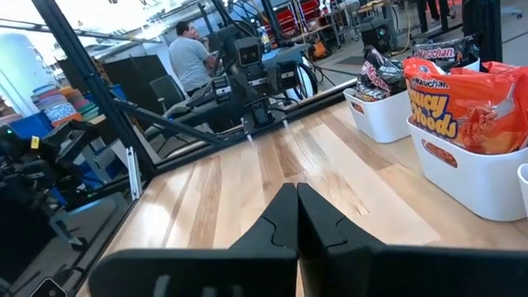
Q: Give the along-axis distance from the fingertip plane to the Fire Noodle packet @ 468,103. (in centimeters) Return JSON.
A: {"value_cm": 12.9}
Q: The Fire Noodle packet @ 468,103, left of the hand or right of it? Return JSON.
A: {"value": "right"}
